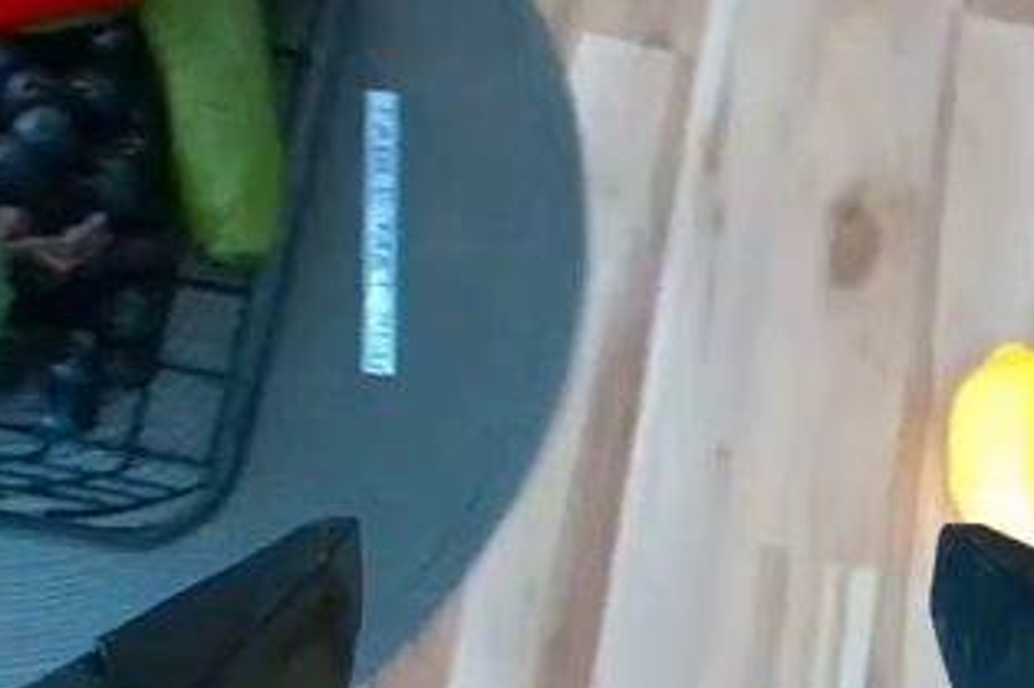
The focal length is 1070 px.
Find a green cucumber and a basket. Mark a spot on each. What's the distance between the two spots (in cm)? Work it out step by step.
Green cucumber: pixel (205, 21), depth ≈ 31.2 cm
Basket: pixel (130, 482), depth ≈ 32.6 cm
Difference in the image plane ≈ 14.0 cm
Depth difference = 32.6 - 31.2 = 1.4 cm
Distance = √(difference in the image plane² + depth difference²) = √(14.0² + 1.4²) = 14.1 cm
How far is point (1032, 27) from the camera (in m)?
0.388
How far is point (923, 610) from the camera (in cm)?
34.8
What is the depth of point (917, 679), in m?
0.344
